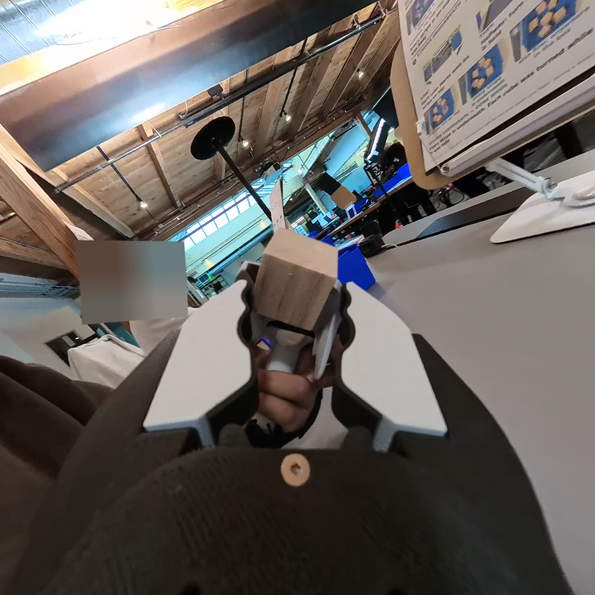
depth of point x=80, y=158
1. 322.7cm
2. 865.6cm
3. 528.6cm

1

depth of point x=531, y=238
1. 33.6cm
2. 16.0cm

1

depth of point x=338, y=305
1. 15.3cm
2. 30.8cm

1

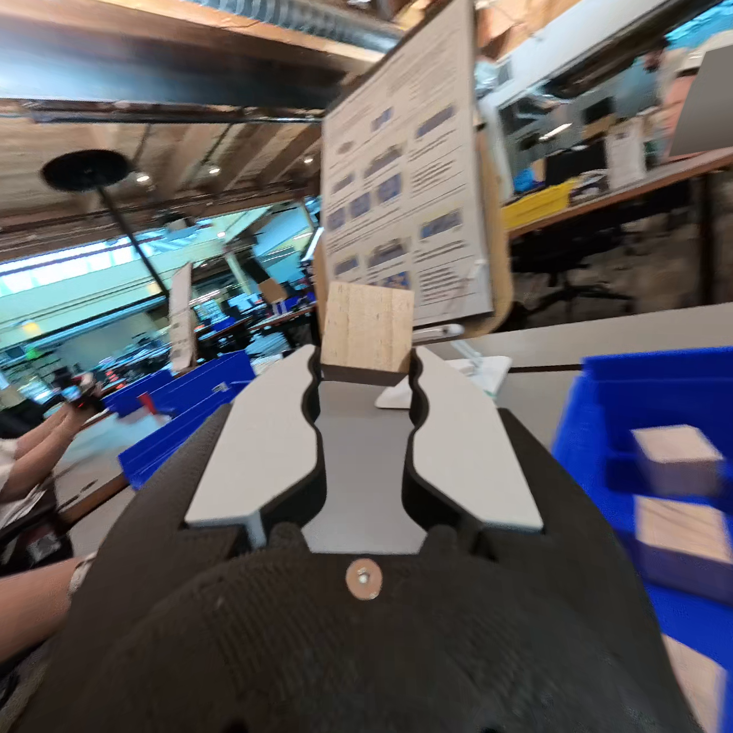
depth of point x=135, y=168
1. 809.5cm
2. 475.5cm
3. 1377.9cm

2

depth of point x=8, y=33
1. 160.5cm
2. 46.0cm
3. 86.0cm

1

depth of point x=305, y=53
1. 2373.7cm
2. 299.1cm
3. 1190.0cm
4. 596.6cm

2

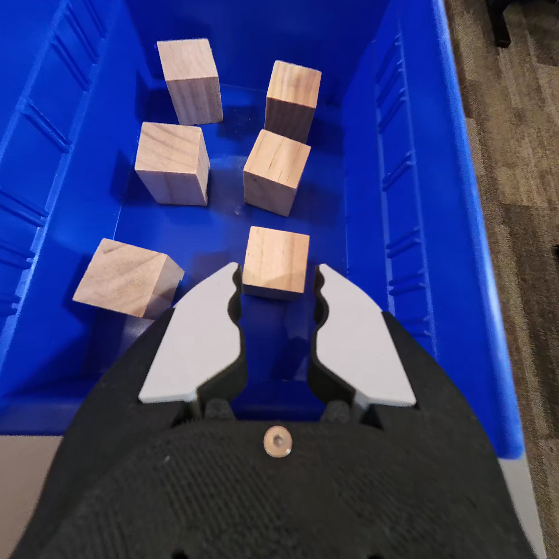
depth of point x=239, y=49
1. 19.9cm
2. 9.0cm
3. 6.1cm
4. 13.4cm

1

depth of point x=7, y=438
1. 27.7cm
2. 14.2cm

2

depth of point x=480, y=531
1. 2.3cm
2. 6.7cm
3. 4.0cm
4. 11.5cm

3

